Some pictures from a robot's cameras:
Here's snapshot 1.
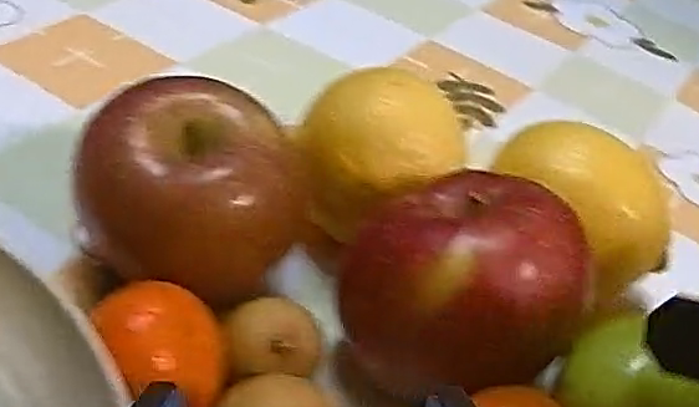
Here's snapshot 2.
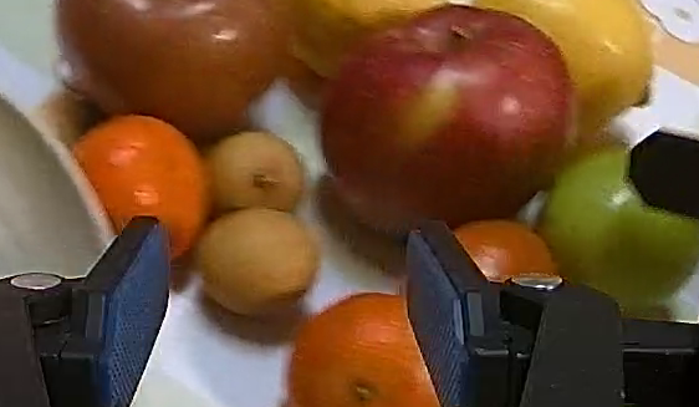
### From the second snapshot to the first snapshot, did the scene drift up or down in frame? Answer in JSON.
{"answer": "down"}

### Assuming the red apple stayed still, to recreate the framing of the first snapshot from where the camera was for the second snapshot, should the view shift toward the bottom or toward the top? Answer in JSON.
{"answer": "toward the top"}

